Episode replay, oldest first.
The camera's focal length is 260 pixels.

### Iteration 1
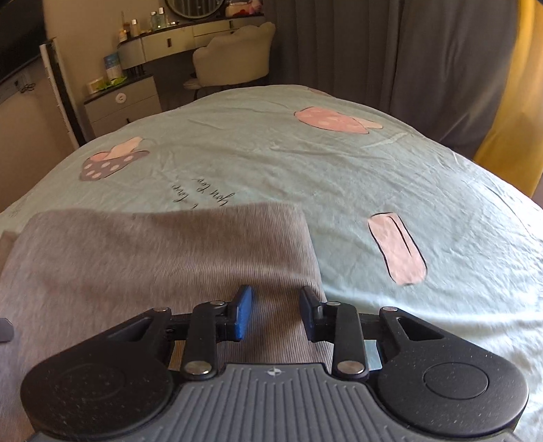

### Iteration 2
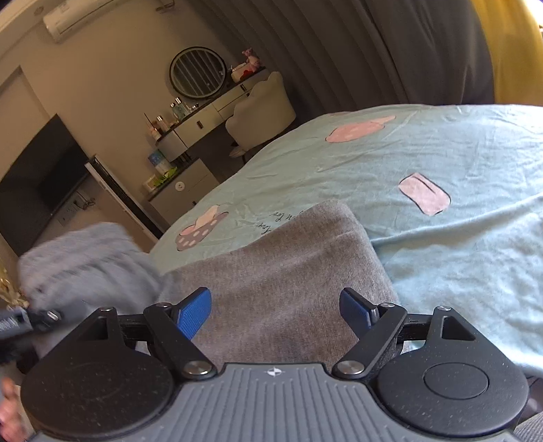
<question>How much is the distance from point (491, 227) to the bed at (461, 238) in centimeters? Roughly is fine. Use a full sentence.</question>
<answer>A straight line from point (491, 227) to the bed at (461, 238) would be 3 centimeters long.</answer>
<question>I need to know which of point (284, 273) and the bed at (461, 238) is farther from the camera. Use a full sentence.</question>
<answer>Measured from the camera, the farther of point (284, 273) and the bed at (461, 238) is point (284, 273).</answer>
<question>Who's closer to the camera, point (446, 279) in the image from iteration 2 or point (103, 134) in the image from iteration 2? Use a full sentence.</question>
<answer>Between point (446, 279) in the image from iteration 2 and point (103, 134) in the image from iteration 2, the one closer to the camera is point (446, 279) in the image from iteration 2.</answer>
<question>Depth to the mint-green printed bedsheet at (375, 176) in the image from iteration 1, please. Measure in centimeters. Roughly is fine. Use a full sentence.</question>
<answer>In camera coordinates, the mint-green printed bedsheet at (375, 176) in the image from iteration 1 has a depth of 28 centimeters.</answer>
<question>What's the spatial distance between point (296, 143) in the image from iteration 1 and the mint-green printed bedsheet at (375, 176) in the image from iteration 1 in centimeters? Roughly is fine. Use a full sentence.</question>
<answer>Going straight from point (296, 143) in the image from iteration 1 to the mint-green printed bedsheet at (375, 176) in the image from iteration 1 covers 12 centimeters.</answer>
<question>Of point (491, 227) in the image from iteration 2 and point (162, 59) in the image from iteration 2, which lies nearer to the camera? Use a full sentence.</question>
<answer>When point (491, 227) in the image from iteration 2 and point (162, 59) in the image from iteration 2 are compared by distance to the camera, the closer is point (491, 227) in the image from iteration 2.</answer>
